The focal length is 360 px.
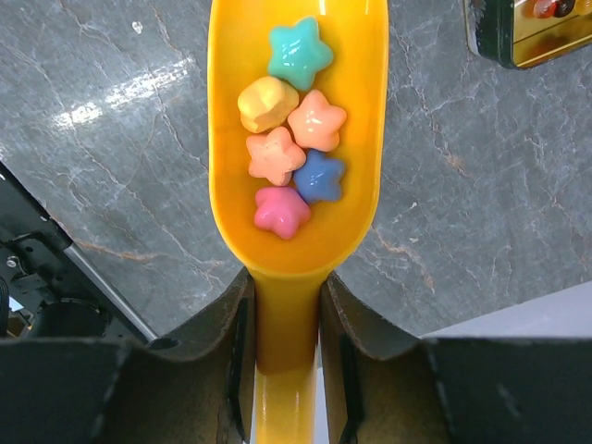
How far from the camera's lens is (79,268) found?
358 millimetres

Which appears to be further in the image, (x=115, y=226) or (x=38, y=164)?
(x=115, y=226)

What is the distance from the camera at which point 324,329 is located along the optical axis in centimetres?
11.5

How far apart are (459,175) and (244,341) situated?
0.328 meters

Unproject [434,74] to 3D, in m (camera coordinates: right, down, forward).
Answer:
(0.116, -0.123, 0.297)

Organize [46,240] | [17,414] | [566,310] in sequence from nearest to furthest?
[17,414]
[46,240]
[566,310]

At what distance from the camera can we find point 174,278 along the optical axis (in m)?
0.384

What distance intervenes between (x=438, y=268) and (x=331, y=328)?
377 mm

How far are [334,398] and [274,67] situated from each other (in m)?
0.102

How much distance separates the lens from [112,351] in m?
0.034

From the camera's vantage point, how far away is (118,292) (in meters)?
0.384

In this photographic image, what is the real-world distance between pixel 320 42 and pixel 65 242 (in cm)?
32.4

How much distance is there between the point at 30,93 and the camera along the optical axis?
262 millimetres

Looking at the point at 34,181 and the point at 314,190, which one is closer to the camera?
the point at 314,190

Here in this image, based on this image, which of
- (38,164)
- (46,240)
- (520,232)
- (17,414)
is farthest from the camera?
(520,232)

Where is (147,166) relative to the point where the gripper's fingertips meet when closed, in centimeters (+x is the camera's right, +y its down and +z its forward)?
(-12.3, -6.9, 15.9)

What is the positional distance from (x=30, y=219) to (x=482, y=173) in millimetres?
430

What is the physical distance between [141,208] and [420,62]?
10.66 inches

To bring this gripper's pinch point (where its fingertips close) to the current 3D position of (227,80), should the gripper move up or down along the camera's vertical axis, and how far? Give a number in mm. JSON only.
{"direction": "up", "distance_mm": 68}

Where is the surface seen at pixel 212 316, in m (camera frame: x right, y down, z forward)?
(-0.021, 0.024, 0.092)

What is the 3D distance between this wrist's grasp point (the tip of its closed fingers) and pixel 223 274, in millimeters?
254

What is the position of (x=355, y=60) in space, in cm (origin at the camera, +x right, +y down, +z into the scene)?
(2.1, -5.5, 12.1)

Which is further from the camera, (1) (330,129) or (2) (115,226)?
(2) (115,226)

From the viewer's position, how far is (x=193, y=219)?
0.344m

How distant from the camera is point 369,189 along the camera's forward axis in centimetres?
12.3

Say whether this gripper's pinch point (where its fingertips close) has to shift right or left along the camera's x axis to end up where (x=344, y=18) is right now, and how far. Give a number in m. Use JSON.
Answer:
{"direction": "right", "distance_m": 0.019}

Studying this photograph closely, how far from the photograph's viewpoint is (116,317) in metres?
0.393
